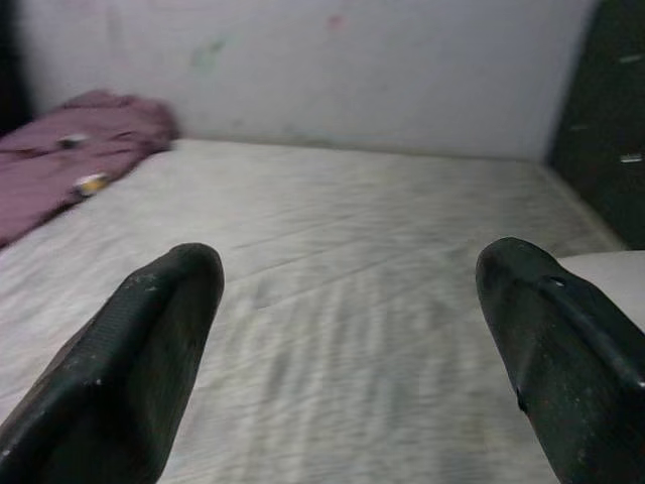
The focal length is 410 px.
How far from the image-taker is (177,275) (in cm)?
7.8

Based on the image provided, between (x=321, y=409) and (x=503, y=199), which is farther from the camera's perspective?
(x=503, y=199)

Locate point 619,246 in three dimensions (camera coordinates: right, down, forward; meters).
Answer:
(0.609, 0.011, 0.841)

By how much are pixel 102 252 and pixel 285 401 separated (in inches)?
20.20

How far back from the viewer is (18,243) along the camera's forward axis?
32.44 inches

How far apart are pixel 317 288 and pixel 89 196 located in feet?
2.204

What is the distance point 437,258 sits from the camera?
0.802 meters

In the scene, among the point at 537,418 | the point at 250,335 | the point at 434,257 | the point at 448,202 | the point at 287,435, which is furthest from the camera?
the point at 448,202

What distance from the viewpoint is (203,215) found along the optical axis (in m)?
0.933

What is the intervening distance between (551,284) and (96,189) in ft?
3.786

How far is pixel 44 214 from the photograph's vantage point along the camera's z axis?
0.904 meters

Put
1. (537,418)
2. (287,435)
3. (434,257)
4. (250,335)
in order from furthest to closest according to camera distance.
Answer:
1. (434,257)
2. (250,335)
3. (287,435)
4. (537,418)

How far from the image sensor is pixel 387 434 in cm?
47.9

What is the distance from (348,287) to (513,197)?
58.2 cm

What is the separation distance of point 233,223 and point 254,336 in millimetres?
357

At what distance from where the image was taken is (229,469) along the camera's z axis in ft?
1.436

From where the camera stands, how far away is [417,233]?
87.9cm

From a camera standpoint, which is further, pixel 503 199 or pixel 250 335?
pixel 503 199

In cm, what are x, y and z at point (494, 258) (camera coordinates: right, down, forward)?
(3.9, 0.4, 9.4)

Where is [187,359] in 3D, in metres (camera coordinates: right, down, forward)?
(-0.028, 0.024, 0.083)

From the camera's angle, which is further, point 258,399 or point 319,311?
point 319,311

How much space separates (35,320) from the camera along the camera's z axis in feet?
2.077

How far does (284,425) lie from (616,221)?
0.818 metres
